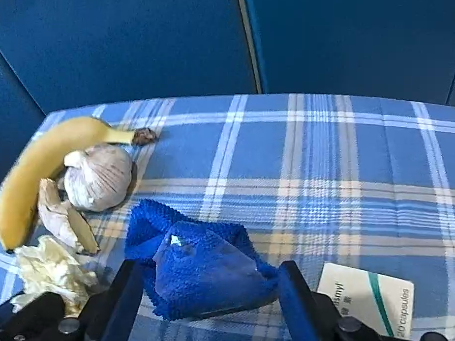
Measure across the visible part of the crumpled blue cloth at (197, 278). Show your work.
Real span: about 5.0 cm
Opposite edges: (186, 318), (213, 222)
Span in the image = sqrt((213 - 186)^2 + (318 - 222)^2) = 100 px
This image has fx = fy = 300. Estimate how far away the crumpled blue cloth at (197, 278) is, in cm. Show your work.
Distance from the camera = focal length * real span / span in the image = 300 * 5.0 / 100 = 15.0 cm
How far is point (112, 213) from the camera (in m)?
0.212
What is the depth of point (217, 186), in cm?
20.1
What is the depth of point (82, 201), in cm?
19.8
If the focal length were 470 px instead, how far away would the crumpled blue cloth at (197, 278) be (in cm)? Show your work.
Distance from the camera = focal length * real span / span in the image = 470 * 5.0 / 100 = 23.5 cm
